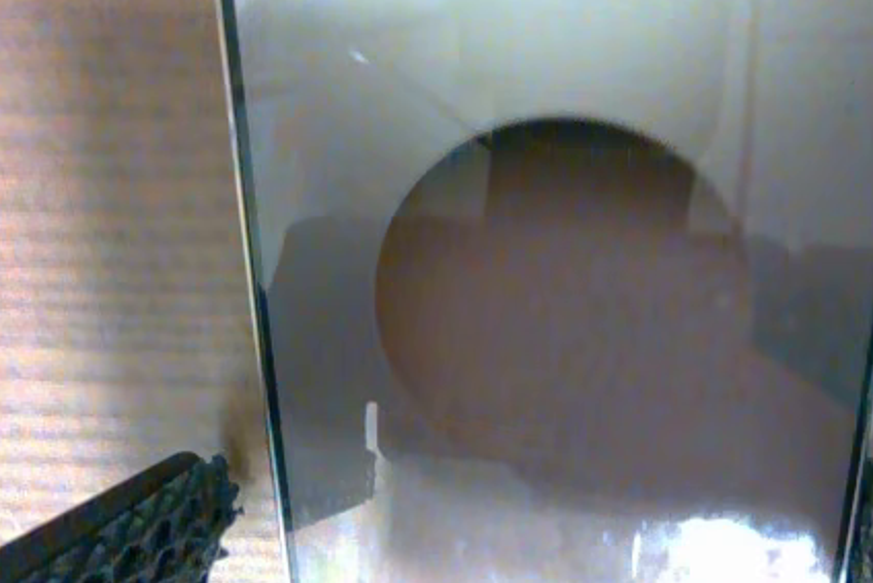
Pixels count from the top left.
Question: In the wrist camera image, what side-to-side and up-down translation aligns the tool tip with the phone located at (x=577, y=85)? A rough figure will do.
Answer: 1 centimetre to the right, then 6 centimetres up

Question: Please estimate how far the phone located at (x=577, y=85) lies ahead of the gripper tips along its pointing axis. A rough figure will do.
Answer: 1 centimetre

